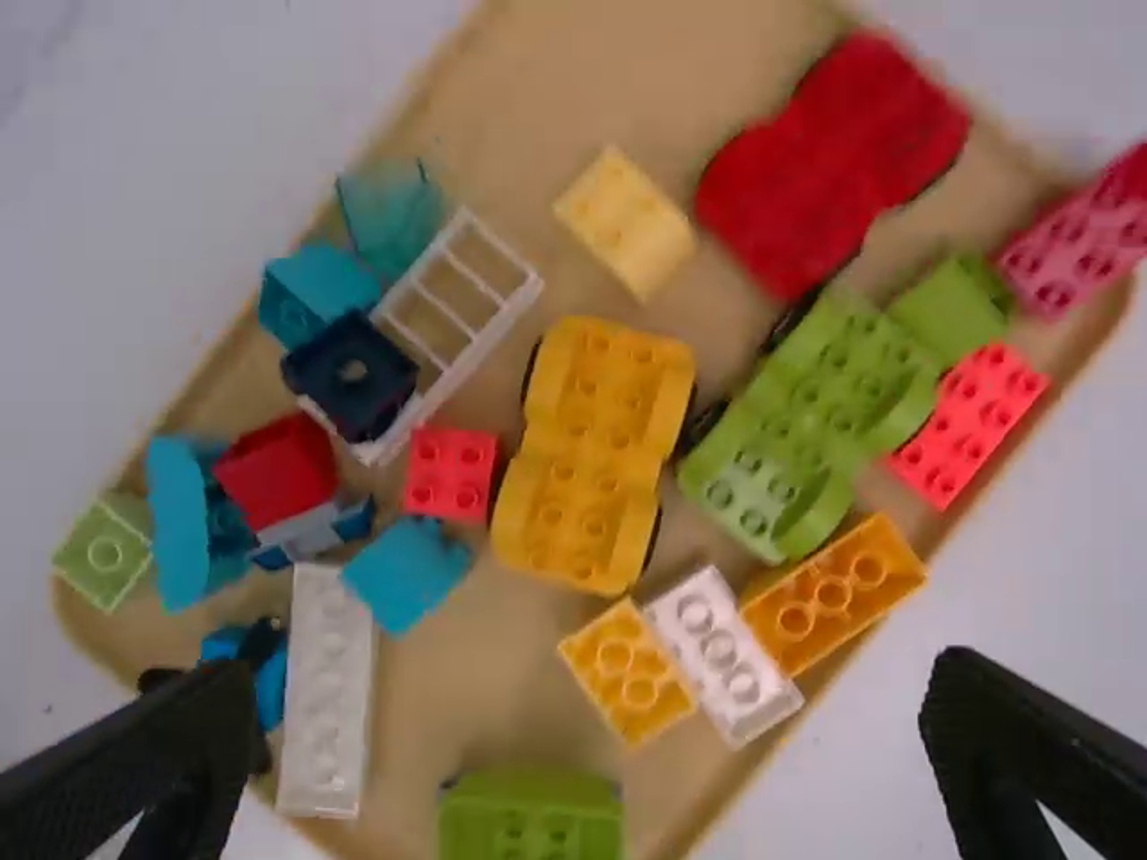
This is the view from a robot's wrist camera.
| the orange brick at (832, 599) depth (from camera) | 25.7 centimeters. |
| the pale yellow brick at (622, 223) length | 5.1 centimeters. |
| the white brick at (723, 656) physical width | 3.0 centimeters. |
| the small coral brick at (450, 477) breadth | 3.3 centimeters. |
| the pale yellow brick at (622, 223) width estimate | 3.5 centimeters. |
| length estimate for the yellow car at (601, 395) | 9.6 centimeters. |
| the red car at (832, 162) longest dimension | 9.1 centimeters. |
